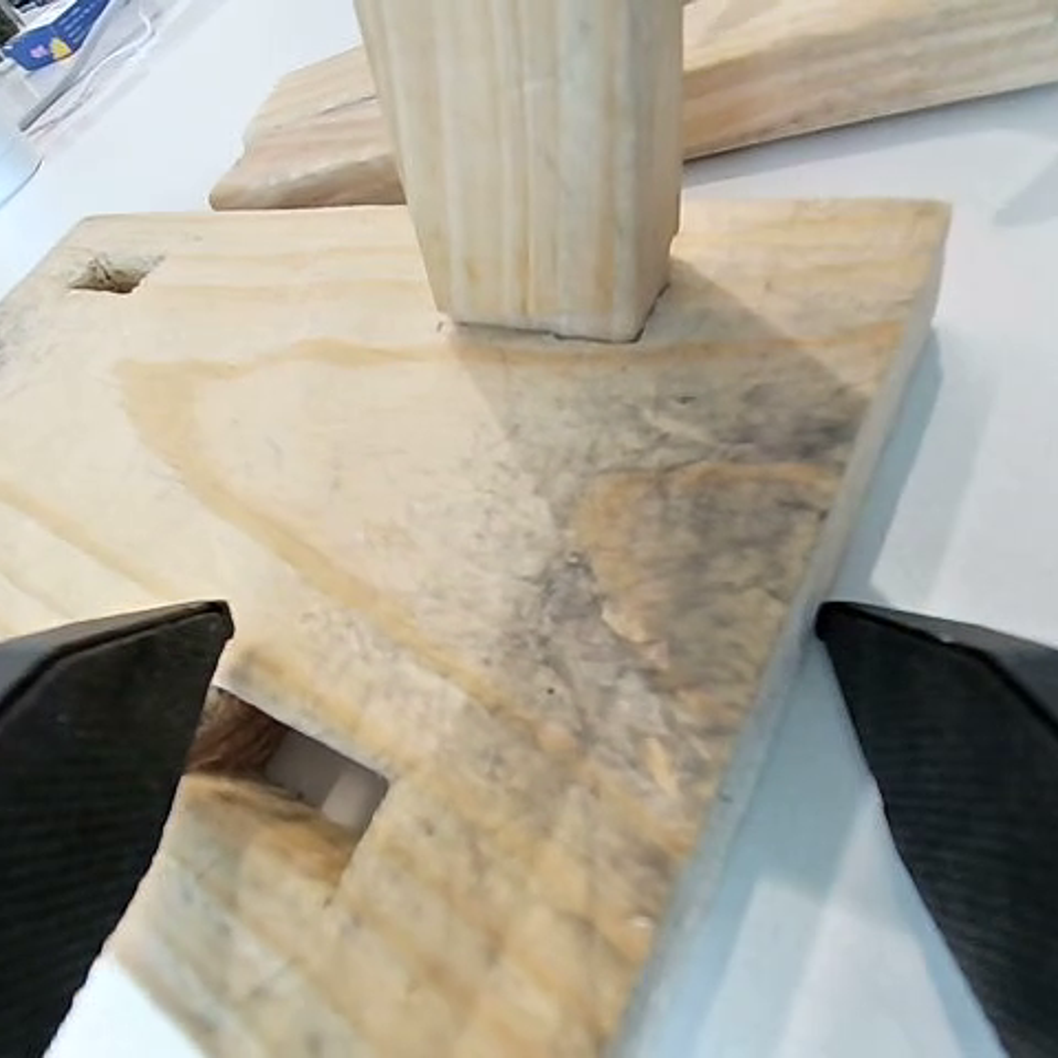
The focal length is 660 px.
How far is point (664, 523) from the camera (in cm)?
8.8
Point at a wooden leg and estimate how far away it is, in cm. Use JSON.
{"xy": [530, 109], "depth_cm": 9.3}
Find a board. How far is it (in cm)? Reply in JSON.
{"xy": [525, 567], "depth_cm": 9.1}
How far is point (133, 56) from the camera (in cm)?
40.1
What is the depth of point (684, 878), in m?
0.070
